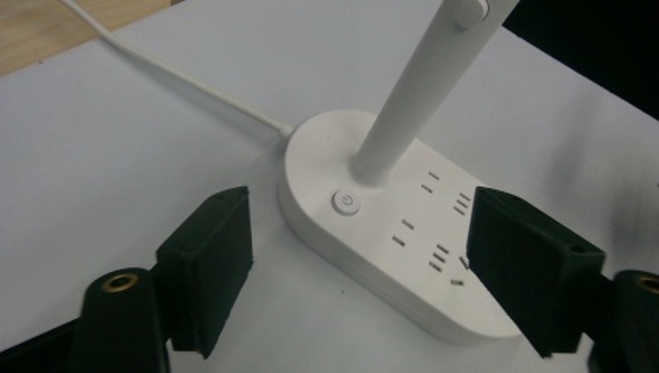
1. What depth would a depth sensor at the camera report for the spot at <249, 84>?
Its depth is about 0.260 m.
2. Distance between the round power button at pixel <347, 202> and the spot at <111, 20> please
Somewhere around 0.252 m.
